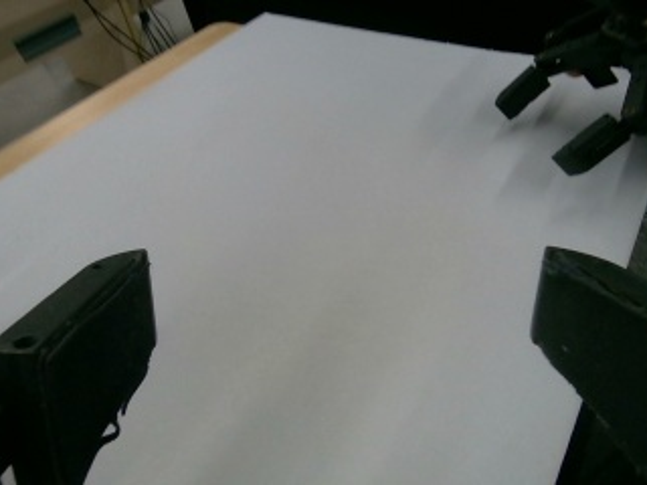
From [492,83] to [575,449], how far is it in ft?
1.13

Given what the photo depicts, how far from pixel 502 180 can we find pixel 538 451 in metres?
0.20

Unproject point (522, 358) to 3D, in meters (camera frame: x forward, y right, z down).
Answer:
(0.250, 0.110, 0.065)

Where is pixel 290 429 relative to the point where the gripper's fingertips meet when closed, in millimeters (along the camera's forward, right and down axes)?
(120, -21, 93)

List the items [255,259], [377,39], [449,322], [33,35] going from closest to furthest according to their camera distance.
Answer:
[449,322]
[255,259]
[377,39]
[33,35]

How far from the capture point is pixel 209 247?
32.9cm

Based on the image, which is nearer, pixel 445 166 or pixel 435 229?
pixel 435 229

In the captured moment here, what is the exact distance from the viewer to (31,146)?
0.48 meters

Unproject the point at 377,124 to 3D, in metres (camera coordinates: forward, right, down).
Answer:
(0.416, 0.049, -0.111)

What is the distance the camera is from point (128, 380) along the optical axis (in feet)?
0.26

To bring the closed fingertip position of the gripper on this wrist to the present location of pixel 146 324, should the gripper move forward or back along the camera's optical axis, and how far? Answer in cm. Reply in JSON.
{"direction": "back", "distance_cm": 2.8}

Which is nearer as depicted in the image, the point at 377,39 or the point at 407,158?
the point at 407,158

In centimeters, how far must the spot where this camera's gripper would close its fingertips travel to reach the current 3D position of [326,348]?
16.1

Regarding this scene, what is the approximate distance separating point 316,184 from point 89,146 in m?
0.25

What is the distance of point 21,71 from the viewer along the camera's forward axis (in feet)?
4.25

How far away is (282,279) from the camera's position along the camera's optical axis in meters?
0.30

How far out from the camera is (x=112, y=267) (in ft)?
0.26

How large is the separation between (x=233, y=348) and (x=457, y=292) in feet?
0.48

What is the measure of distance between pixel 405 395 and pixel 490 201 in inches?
6.60

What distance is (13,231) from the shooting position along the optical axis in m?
0.36

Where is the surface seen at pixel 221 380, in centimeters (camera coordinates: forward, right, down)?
(25.6, -6.1, 8.2)

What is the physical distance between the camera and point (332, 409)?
239 mm

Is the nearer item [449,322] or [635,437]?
[635,437]

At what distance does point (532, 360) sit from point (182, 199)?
28.4 centimetres

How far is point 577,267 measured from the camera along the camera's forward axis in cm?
8.3

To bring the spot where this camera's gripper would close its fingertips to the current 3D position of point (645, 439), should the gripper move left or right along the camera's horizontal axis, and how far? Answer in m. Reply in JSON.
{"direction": "right", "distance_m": 0.047}

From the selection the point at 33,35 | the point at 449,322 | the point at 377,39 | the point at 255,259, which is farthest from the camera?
the point at 33,35
